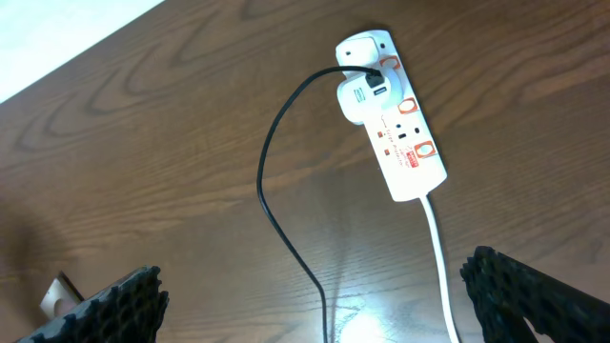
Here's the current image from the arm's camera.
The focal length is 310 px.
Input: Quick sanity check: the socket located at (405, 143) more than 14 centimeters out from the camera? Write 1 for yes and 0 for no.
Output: 1
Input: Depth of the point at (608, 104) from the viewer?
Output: The distance from the camera to the point at (608, 104) comes out to 31.8 centimeters.
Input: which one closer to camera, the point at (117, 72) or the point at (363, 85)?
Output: Checking the point at (117, 72) against the point at (363, 85), the one with less depth is the point at (363, 85).
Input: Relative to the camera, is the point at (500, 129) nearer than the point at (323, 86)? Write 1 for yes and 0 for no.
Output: 1
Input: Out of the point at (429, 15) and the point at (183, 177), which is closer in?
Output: Out of the point at (429, 15) and the point at (183, 177), closest to the camera is the point at (429, 15).
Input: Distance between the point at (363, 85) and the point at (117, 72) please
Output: From the point at (363, 85) to the point at (117, 72) it is 43.3 centimeters.
